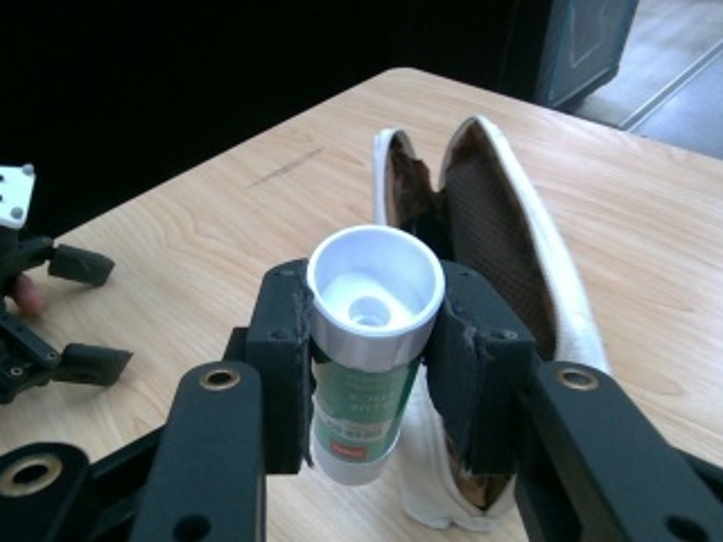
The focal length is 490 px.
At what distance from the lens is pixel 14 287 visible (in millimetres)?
311

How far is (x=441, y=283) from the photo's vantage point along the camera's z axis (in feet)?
0.301

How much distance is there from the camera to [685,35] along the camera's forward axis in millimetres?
2206

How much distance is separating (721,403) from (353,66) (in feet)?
4.219

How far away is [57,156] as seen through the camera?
0.857m

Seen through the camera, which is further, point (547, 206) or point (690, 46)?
point (690, 46)

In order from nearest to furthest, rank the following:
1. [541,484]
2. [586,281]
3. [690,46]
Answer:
[541,484], [586,281], [690,46]

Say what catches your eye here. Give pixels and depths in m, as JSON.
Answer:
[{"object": "gaping white brown-lined case", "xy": [516, 251], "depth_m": 0.230}]

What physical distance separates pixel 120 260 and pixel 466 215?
27.0cm

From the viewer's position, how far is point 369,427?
11.9cm

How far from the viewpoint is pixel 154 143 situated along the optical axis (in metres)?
0.995

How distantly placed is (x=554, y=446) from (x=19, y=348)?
280mm

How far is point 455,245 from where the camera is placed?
0.286 m

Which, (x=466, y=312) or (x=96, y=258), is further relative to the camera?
(x=96, y=258)

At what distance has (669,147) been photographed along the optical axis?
0.445 meters

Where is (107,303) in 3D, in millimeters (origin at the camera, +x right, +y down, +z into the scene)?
(-185, 24, 344)

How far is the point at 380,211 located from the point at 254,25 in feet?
3.324

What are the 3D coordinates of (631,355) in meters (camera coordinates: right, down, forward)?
(0.155, 0.049, 0.294)
